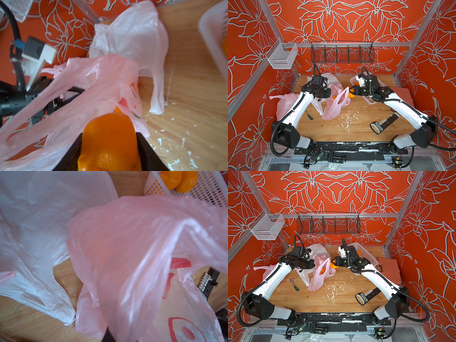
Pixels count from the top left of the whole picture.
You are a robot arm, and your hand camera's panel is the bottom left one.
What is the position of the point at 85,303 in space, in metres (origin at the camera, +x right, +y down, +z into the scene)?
(-0.075, 0.118, 0.266)

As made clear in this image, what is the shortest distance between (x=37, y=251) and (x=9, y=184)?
14.7 centimetres

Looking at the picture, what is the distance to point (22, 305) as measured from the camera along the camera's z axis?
0.240m

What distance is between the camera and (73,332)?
0.267 metres

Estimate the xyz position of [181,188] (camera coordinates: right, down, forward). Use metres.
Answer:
(0.261, -0.246, 0.344)

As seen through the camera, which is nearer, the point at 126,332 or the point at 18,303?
the point at 126,332

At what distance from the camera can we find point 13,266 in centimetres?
23.4

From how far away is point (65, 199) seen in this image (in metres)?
0.259

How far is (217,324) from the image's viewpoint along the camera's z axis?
0.471 ft

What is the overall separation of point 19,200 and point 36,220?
1.97 inches

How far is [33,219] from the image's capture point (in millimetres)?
244

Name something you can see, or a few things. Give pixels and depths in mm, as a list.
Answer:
- perforated basket (212, 190): 348 mm
- white bag (25, 230): 239 mm

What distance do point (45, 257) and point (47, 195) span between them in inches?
5.75

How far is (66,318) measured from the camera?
263mm

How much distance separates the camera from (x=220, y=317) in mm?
421

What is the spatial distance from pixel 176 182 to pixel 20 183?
0.455 meters

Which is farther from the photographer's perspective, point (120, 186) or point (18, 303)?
point (120, 186)
